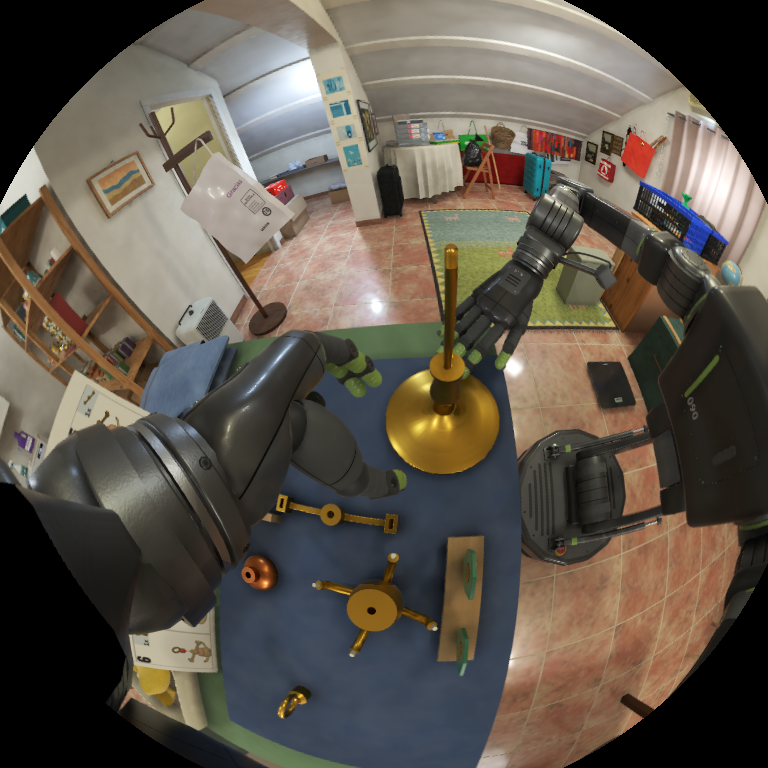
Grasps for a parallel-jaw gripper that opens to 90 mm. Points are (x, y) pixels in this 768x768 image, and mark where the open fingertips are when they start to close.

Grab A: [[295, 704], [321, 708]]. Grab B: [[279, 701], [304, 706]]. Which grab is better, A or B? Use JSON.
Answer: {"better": "B", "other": "finger_hits_object"}

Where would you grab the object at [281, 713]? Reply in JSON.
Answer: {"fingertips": [[282, 681], [301, 721]]}

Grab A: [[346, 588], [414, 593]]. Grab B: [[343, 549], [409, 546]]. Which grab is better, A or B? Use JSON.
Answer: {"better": "A", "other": "off_balance"}

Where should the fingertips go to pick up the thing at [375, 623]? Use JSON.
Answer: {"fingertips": [[345, 586], [412, 586]]}

